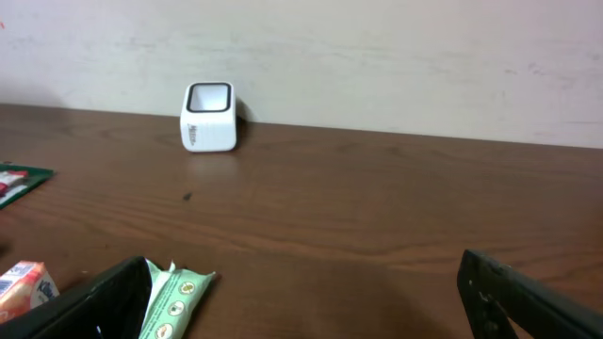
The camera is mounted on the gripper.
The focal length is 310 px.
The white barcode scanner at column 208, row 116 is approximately 87 millimeters in width.
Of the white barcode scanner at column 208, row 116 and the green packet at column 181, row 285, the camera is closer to the green packet.
